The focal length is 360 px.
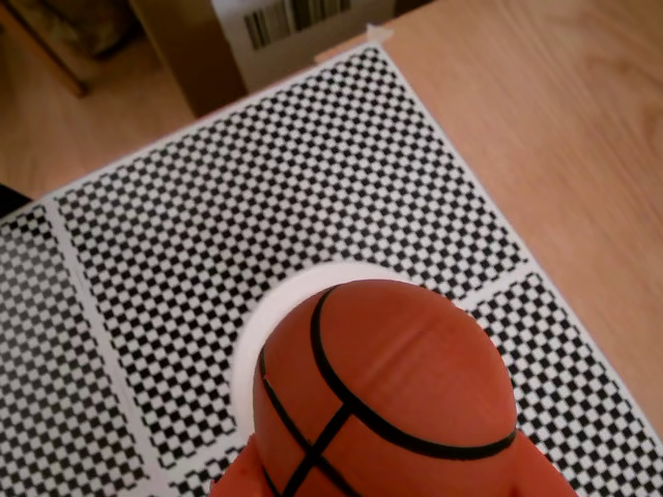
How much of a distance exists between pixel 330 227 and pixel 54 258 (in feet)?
0.632

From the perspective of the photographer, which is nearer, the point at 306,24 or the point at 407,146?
the point at 407,146

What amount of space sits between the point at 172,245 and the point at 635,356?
31.6 cm

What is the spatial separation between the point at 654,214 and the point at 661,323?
76mm

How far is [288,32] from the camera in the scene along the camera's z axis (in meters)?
0.401

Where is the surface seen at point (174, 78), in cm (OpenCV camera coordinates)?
(-16.9, -19.1, 39.3)

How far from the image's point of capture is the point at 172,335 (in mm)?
237

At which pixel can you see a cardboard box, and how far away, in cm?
[295, 26], 39.8 cm

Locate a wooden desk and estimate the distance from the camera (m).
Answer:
[560, 134], 0.266 m

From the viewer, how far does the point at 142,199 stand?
25.9 cm

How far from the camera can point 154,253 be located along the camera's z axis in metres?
0.250

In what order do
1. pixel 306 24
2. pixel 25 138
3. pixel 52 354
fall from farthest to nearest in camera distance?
pixel 25 138, pixel 306 24, pixel 52 354

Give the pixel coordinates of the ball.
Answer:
[383,399]

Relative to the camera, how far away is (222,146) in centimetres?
26.8

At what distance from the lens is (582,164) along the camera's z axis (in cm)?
26.1

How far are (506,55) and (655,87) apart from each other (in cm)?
12.1

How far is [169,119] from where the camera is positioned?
0.808 meters

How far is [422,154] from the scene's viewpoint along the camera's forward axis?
264mm

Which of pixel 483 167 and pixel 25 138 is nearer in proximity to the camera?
pixel 483 167

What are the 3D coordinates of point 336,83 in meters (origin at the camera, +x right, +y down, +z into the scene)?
(0.005, -0.131, 0.278)
